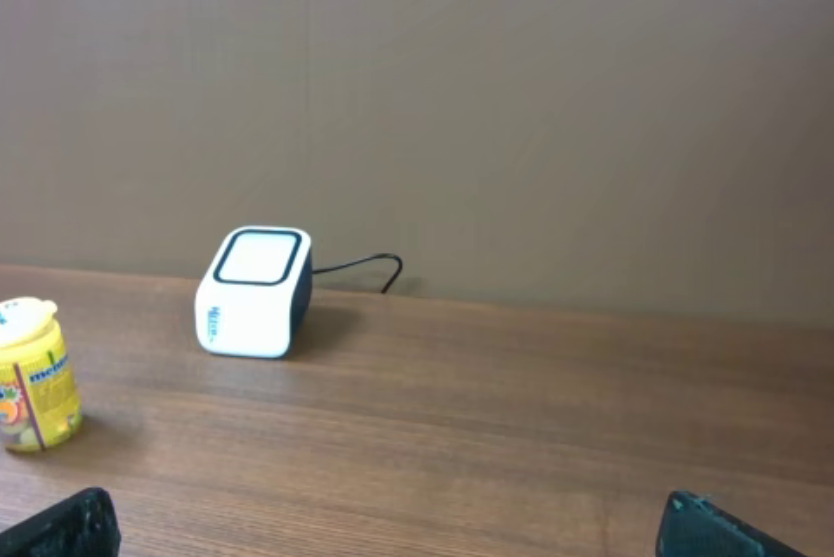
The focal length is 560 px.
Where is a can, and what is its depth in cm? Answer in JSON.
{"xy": [14, 344], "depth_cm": 36.2}
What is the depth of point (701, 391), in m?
0.476
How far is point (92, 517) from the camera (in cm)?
8.7
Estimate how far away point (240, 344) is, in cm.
51.6
